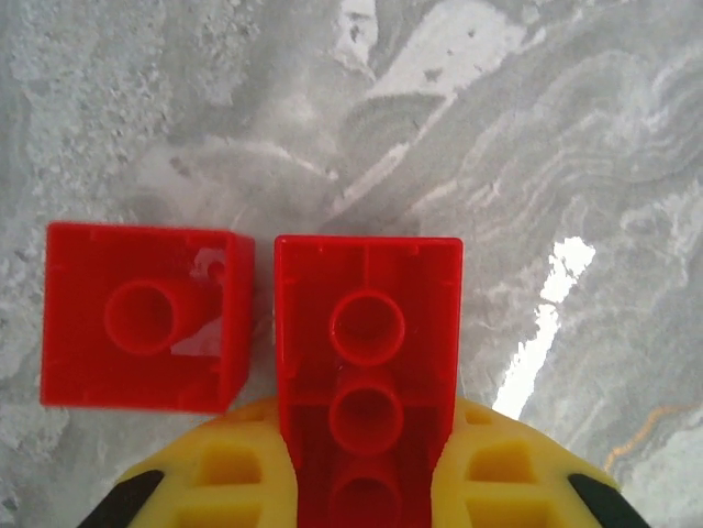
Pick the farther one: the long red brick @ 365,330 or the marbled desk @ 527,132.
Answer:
the marbled desk
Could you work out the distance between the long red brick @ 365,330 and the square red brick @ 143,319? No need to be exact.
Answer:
~41 millimetres
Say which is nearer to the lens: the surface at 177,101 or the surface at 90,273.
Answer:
the surface at 90,273
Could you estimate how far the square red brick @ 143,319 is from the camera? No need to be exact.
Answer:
~78 millimetres
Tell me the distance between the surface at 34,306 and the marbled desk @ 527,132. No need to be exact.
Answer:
~118 millimetres
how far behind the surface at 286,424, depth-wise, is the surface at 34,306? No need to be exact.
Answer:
~24 millimetres
